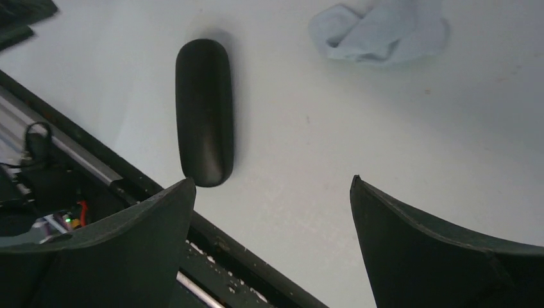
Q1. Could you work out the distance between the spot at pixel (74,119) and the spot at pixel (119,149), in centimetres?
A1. about 8.9 centimetres

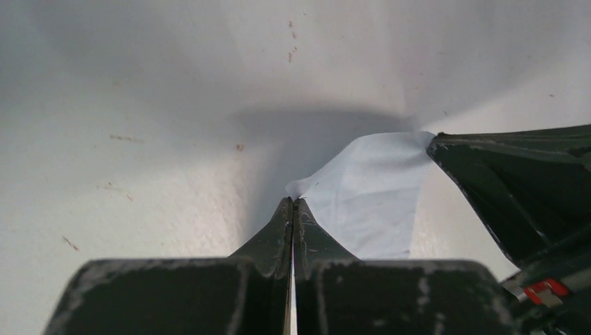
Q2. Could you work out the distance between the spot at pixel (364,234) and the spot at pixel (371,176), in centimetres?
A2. about 4.9 centimetres

